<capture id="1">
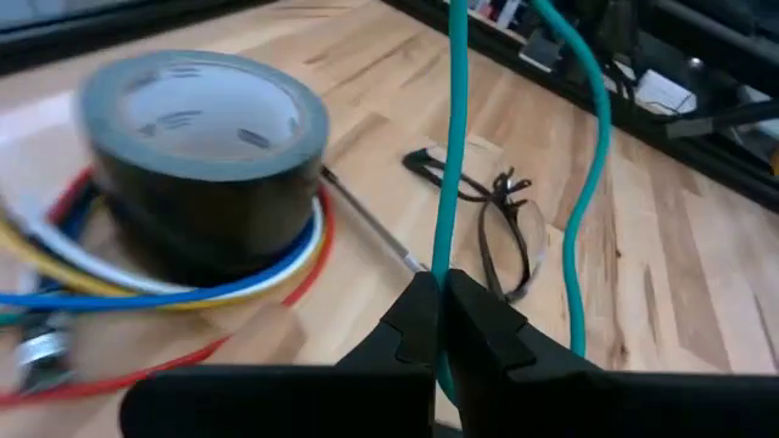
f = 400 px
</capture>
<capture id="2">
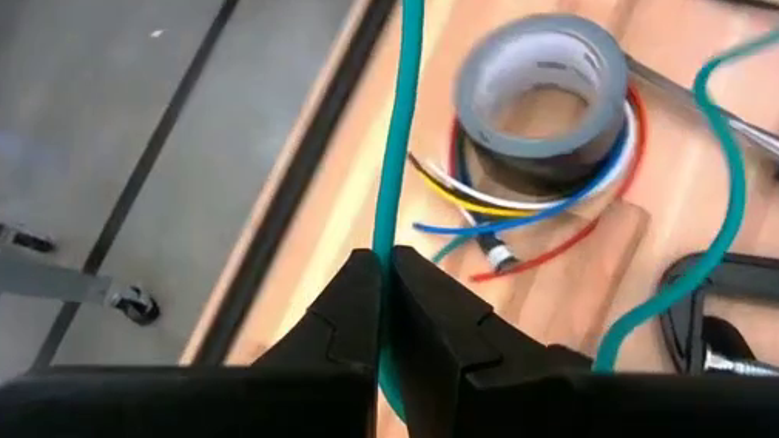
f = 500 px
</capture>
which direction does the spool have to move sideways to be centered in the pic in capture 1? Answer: right
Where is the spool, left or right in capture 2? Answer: right
